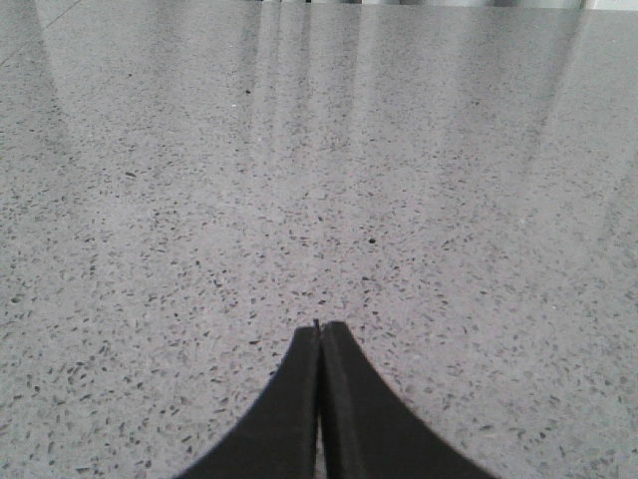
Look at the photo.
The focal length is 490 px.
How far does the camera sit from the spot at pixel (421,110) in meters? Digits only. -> 0.334
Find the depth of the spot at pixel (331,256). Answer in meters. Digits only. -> 0.208
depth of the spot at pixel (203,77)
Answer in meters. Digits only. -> 0.366
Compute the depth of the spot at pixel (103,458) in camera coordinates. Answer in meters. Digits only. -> 0.136
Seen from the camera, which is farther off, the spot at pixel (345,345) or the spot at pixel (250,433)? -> spot at pixel (345,345)
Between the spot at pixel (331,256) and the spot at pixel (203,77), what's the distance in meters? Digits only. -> 0.221
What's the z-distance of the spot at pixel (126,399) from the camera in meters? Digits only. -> 0.151
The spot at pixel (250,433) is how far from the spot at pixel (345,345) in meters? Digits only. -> 0.033
